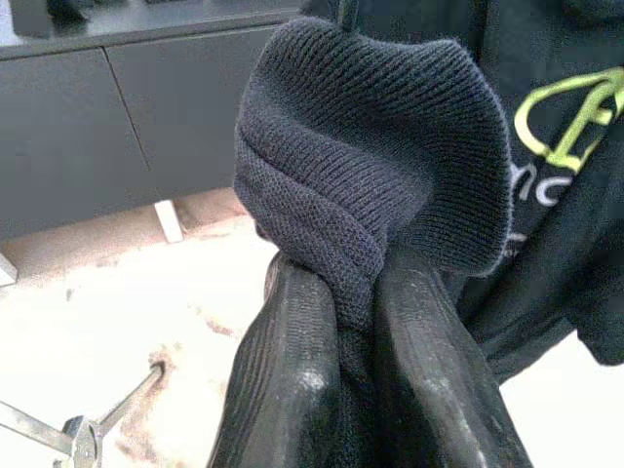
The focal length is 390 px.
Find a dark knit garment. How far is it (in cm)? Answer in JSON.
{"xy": [371, 141], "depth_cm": 8.2}
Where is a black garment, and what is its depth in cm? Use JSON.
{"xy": [558, 282], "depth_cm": 29.8}
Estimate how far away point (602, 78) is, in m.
0.21
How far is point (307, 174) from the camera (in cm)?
7.7
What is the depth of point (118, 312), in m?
0.79
